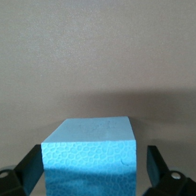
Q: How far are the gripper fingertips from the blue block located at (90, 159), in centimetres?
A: 5.5
